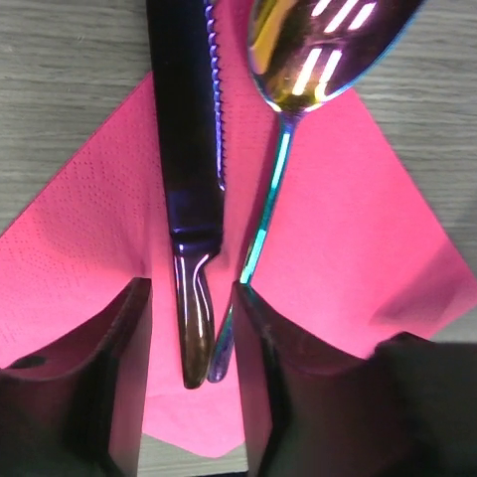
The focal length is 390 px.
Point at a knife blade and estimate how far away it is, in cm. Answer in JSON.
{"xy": [183, 47], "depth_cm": 10.0}
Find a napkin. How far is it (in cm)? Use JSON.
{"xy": [360, 265], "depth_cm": 16.9}
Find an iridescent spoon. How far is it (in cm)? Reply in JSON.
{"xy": [311, 47], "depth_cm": 9.6}
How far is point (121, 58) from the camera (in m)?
0.101
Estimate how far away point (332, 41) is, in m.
0.096
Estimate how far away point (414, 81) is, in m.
0.116
